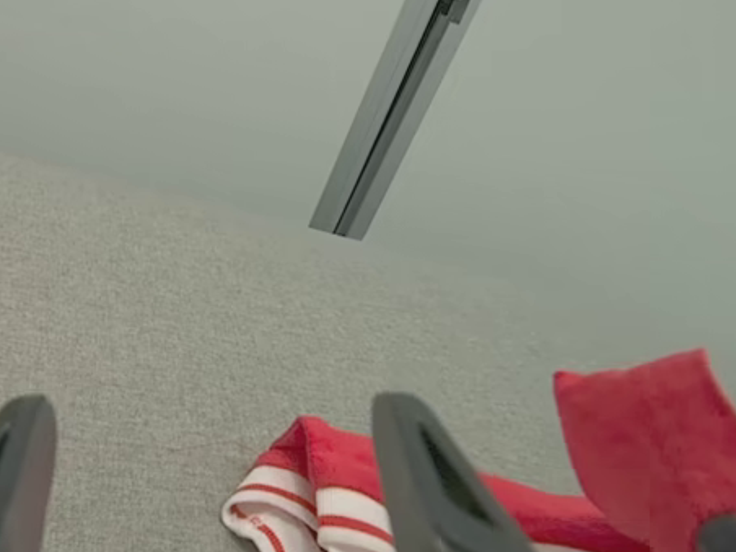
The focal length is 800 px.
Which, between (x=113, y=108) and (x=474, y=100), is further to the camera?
(x=474, y=100)

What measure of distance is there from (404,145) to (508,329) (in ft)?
1.322

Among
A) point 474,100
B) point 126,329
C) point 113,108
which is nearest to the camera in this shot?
point 126,329

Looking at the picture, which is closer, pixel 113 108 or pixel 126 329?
pixel 126 329

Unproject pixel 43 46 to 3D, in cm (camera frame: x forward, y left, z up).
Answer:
(67.1, 27.7, 19.8)

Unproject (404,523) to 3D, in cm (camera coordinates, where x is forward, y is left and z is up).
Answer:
(8.8, -0.4, -2.7)

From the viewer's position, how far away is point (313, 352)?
1.126 ft

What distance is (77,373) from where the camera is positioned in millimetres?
266

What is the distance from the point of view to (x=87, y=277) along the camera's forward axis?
32.6 cm

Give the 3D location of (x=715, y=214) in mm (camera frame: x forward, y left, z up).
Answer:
(962, -378, 65)

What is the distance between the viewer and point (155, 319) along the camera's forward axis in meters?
0.317

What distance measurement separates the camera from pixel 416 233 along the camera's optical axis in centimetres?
88.4

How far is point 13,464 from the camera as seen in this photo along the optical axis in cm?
8.3

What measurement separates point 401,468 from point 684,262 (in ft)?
3.157

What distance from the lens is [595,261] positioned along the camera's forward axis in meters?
0.957

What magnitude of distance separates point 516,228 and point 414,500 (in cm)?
84.5

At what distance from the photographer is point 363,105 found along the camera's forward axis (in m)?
0.790

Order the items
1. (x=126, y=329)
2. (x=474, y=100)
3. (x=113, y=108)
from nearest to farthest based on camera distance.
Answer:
1. (x=126, y=329)
2. (x=113, y=108)
3. (x=474, y=100)

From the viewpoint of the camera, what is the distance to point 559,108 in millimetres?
852

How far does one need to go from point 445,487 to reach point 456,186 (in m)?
0.792

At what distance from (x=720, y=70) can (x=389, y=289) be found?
0.579 meters

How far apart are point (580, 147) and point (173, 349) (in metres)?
0.662
